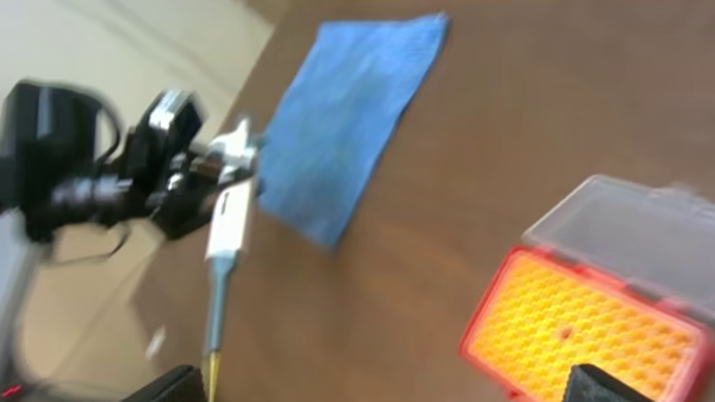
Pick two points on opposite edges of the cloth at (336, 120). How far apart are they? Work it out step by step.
Actual size ≈ 30.6 cm
Endpoints: (284, 220), (387, 23)
Size in the image = √((387 - 284)² + (220 - 23)²) = 222 px
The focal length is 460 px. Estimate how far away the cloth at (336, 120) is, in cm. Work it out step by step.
Distance from the camera = focal length × actual size / size in the image = 460 × 30.6 / 222 = 63.4 cm
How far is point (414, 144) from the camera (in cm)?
50.8
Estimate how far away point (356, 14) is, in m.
0.701
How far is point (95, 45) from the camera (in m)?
1.290
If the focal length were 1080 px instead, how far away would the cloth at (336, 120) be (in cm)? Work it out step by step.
Distance from the camera = focal length × actual size / size in the image = 1080 × 30.6 / 222 = 148.9 cm
